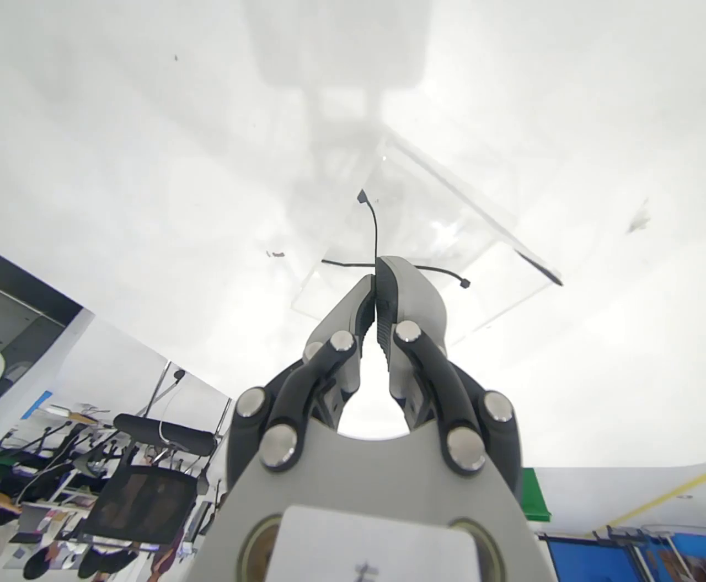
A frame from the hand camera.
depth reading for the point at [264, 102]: 0.107m
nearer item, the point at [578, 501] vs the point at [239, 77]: The point at [239, 77]
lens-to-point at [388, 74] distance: 0.098m
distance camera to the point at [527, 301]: 0.169m
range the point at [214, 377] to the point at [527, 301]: 0.333m
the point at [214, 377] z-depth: 0.288m
